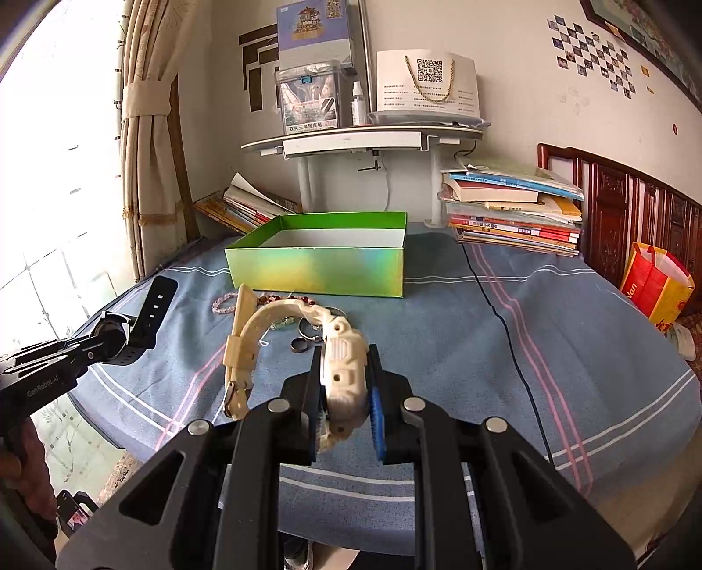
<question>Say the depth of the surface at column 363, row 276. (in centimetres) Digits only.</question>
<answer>35.9</answer>
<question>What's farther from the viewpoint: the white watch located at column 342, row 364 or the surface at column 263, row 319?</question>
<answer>surface at column 263, row 319</answer>
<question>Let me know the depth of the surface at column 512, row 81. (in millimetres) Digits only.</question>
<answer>483</answer>
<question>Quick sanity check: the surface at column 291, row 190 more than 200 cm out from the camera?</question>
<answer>nope</answer>
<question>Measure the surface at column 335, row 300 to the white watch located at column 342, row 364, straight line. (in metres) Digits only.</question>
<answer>0.286</answer>
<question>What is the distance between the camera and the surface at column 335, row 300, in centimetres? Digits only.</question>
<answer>37.8</answer>
